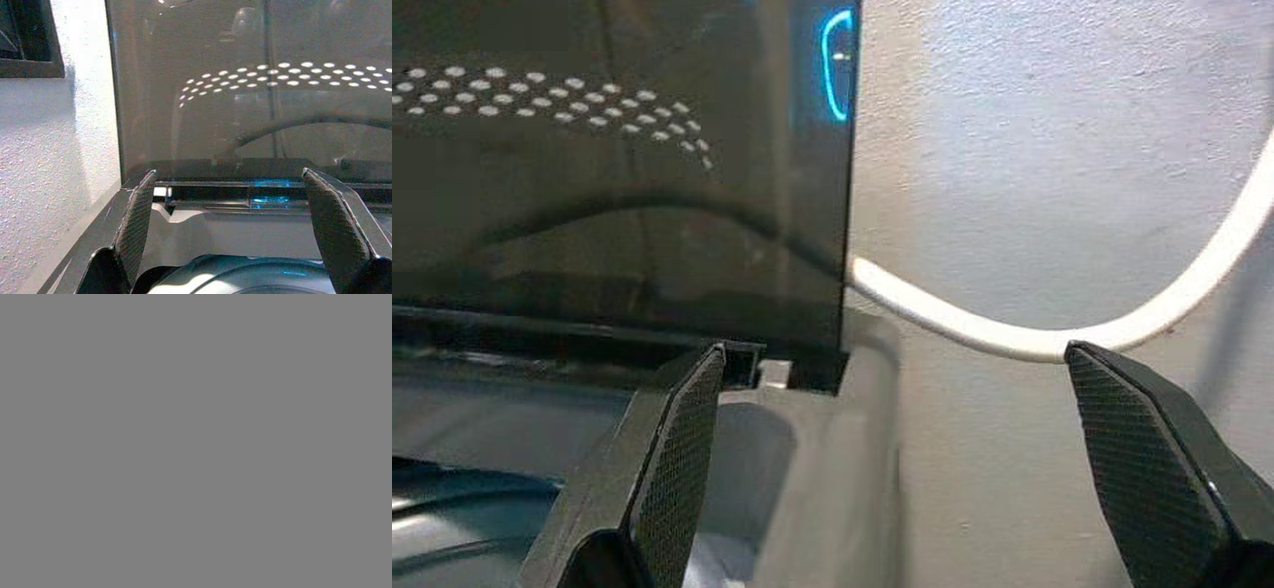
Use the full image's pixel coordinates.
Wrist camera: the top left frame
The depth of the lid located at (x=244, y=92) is 28.7 cm.
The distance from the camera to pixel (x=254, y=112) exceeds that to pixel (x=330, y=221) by 20.8 cm.
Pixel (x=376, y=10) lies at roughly 25.1 cm from the camera.
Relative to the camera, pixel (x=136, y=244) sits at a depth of 8.2 cm.
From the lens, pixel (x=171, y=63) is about 28.4 cm away.
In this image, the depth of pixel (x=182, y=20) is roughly 27.2 cm.
